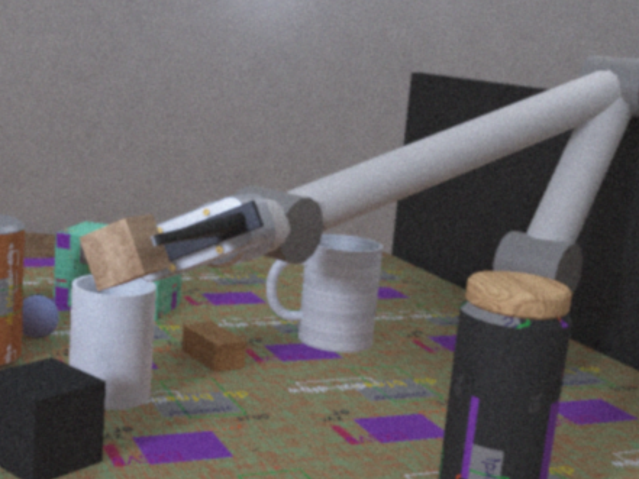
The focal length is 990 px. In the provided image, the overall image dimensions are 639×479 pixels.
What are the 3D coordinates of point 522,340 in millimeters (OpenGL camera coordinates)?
(121, -61, -616)

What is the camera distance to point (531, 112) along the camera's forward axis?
0.906 meters

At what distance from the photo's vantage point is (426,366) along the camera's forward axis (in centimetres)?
92.7

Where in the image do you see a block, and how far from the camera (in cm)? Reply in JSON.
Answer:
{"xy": [42, 420], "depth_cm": 60.9}

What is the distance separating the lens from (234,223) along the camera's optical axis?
587 mm

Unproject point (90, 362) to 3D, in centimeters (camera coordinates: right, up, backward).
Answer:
(-17.4, -9.4, -74.1)

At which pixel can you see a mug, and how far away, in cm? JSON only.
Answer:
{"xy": [335, 294], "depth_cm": 93.2}

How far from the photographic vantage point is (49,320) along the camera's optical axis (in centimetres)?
87.7

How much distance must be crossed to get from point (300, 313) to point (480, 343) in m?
0.354

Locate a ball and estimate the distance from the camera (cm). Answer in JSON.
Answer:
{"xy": [39, 317], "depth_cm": 87.1}

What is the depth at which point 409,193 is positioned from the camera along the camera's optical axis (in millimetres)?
847

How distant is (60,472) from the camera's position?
62.9 cm

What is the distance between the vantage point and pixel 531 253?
2.967ft

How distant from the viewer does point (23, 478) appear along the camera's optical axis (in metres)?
0.618

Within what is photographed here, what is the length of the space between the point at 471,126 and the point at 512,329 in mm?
306

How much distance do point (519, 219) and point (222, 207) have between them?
0.625m

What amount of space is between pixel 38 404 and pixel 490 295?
0.943 feet
